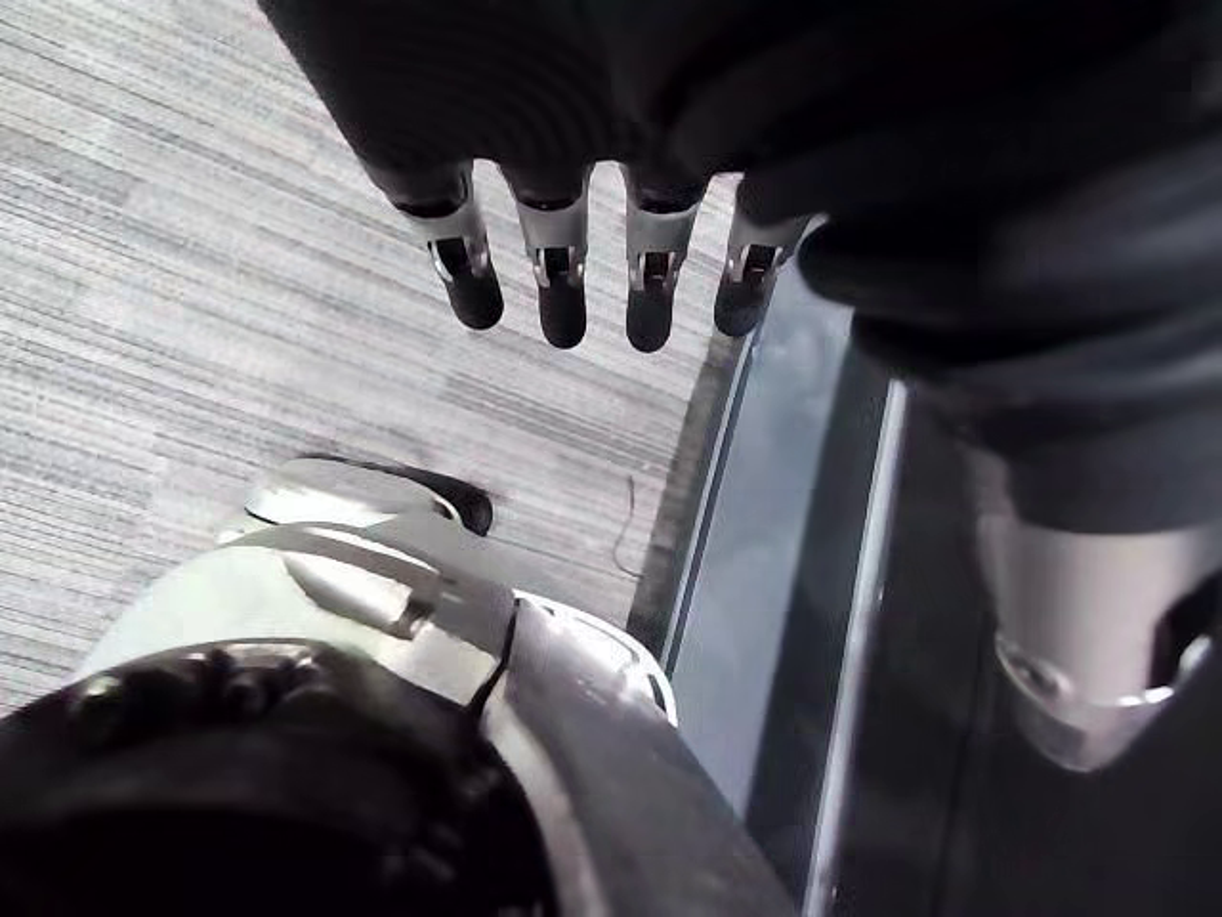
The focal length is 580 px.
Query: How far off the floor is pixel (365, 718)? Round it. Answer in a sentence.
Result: Its height is 47 cm.
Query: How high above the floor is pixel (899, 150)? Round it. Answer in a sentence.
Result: It's 56 cm up.
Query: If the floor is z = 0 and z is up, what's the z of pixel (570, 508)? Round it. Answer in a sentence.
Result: Its height is 0 cm.
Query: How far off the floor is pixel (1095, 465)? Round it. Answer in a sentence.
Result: It's 56 cm up.
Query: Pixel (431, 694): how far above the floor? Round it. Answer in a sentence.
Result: It's 47 cm up.
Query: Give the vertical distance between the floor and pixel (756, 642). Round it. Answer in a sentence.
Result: It's 14 cm up.
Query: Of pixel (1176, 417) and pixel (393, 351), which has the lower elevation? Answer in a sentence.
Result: It's pixel (393, 351).
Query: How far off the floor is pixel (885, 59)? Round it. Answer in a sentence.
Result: It's 56 cm up.
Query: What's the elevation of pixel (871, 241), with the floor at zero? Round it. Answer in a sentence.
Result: Its height is 55 cm.
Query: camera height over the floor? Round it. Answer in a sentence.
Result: It's 60 cm up.
